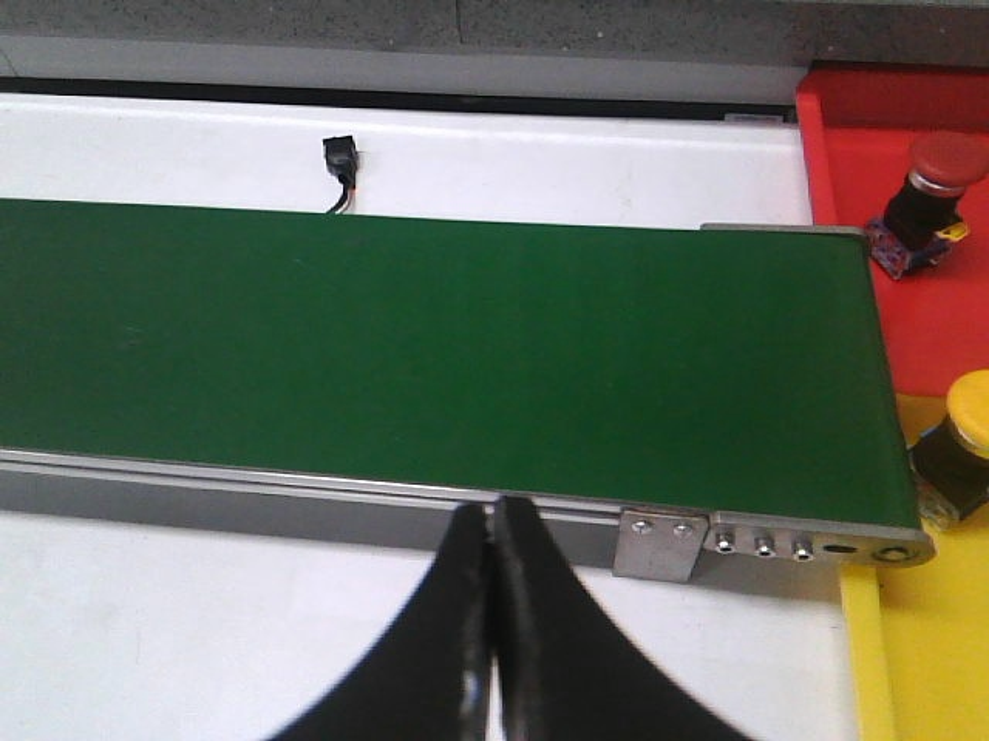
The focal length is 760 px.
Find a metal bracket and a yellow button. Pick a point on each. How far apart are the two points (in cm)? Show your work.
Metal bracket: pixel (660, 544), depth: about 31.0 cm
Yellow button: pixel (969, 392), depth: about 30.5 cm
Gap across the image: about 13.6 cm
Depth gap = 31.0 - 30.5 = 0.5 cm
Straight-line distance = sqrt(gap across the image^2 + depth gap^2) = sqrt(13.6^2 + 0.5^2) = 13.6 cm
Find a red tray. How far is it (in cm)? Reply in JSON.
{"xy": [863, 115], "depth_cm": 50.0}
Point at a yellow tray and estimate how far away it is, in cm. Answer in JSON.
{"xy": [918, 621], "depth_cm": 32.5}
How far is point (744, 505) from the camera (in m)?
0.29
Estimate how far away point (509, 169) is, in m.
0.51
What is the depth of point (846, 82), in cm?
48.3
